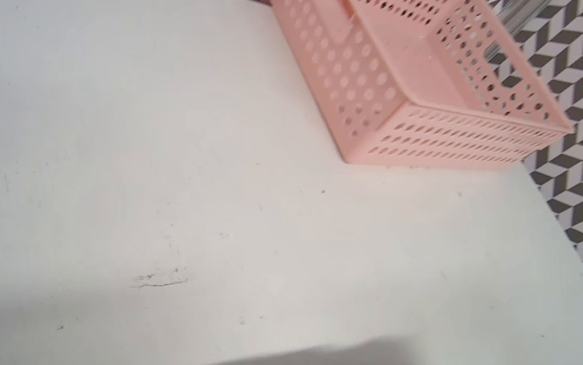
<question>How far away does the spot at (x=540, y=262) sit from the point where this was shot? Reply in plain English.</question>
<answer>From where the picture was taken, the spot at (x=540, y=262) is about 21.2 in away.</answer>
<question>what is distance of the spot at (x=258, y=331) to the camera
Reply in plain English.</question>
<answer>From the viewpoint of this photo, the spot at (x=258, y=331) is 9.5 in away.</answer>
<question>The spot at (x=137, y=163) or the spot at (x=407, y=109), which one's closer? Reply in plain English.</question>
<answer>Comparing the spot at (x=407, y=109) with the spot at (x=137, y=163), the nearer to the camera is the spot at (x=137, y=163).</answer>
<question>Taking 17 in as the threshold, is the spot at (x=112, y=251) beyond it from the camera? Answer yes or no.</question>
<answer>No</answer>
